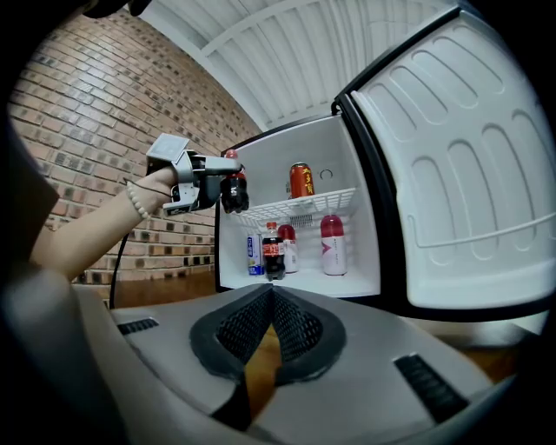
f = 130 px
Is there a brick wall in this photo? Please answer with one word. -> Yes
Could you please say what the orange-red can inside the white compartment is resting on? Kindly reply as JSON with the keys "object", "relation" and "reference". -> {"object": "orange-red can", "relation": "on", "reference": "white wire shelf"}
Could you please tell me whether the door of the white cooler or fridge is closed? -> No, the door is open.
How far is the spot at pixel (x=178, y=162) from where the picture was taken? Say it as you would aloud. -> One hundred eighty-nine millimetres
